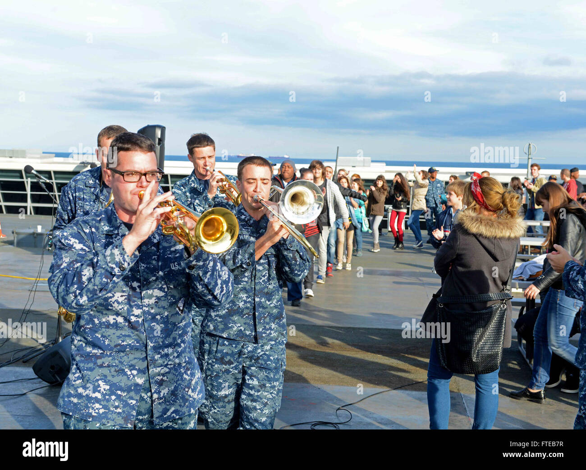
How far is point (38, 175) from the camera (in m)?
6.965
